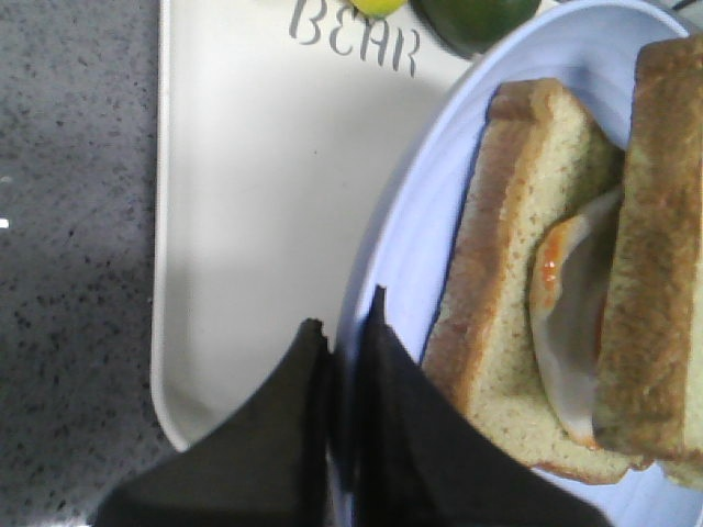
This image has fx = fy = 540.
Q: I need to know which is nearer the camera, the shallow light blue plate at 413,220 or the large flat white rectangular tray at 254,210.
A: shallow light blue plate
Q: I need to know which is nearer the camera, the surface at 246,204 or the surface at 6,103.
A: surface at 6,103
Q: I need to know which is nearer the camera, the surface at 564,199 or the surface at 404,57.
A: surface at 564,199
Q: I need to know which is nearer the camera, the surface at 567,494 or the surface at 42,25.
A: surface at 567,494
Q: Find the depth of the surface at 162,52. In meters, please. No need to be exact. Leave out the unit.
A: 0.21
